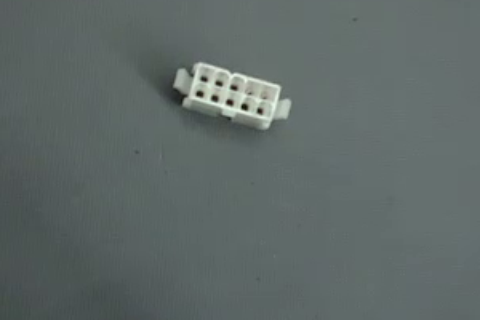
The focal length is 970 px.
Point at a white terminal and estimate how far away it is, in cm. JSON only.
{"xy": [216, 90], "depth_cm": 26.4}
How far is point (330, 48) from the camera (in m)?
0.28
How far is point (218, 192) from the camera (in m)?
0.27
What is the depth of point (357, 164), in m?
0.28
